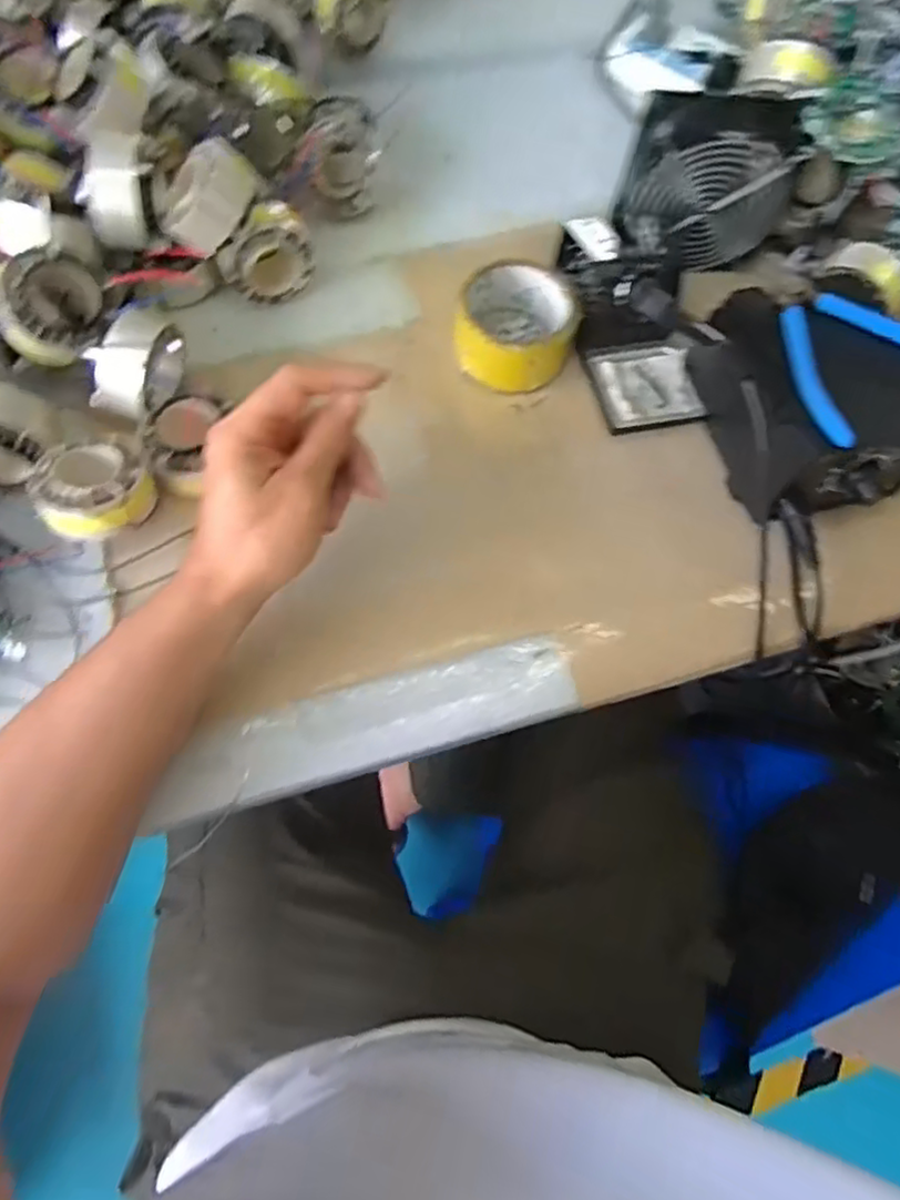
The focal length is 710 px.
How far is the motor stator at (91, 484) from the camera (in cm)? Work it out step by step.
Endpoints: (25, 490), (157, 490)
Physical size ≈ 8.3 cm
Size in the image = 157 - 25 = 132 px
Depth = focal length * physical size / size in the image = 710 * 8.3 / 132 = 44.6 cm
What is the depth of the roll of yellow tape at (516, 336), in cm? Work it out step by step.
Endpoints: (514, 261), (514, 395)
Physical size ≈ 9.9 cm
Size in the image = 395 - 261 = 134 px
Depth = focal length * physical size / size in the image = 710 * 9.9 / 134 = 52.5 cm
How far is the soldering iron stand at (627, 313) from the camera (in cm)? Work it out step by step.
Endpoints: (600, 217), (648, 431)
Physical size ≈ 16.1 cm
Size in the image = sqrt((648 - 600)^2 + (431 - 217)^2) = 219 px
Depth = focal length * physical size / size in the image = 710 * 16.1 / 219 = 52.2 cm
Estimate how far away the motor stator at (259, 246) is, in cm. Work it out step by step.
Endpoints: (297, 211), (237, 293)
Physical size ≈ 7.5 cm
Size in the image = sqrt((297 - 237)^2 + (293 - 211)^2) = 102 px
Depth = focal length * physical size / size in the image = 710 * 7.5 / 102 = 52.2 cm
